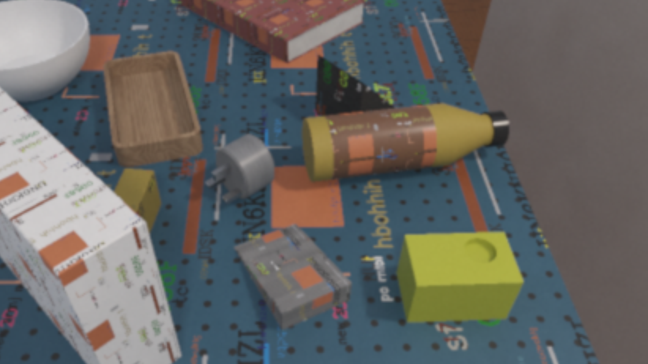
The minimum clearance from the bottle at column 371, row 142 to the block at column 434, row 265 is 3 in.
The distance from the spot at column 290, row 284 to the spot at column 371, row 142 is 5 in.
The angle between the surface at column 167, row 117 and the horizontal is 0°.
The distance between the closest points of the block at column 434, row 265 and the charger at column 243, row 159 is 5 in.
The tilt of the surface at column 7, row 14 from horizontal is 80°.
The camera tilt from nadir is 47°.
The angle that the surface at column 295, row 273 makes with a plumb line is 76°.
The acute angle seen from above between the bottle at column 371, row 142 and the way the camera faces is 75°.
